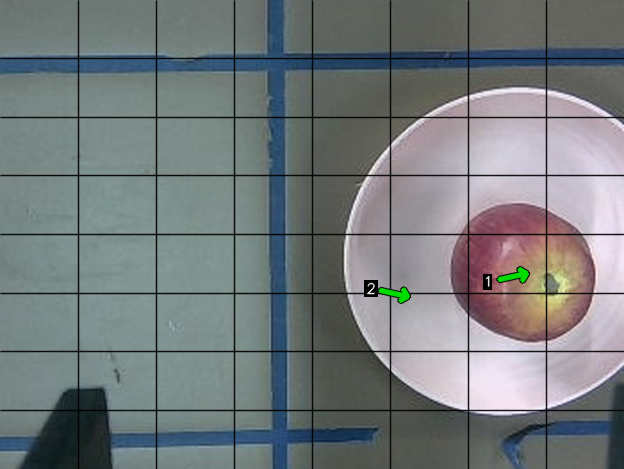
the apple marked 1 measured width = 0.076 metres
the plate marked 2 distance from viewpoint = 0.508 metres
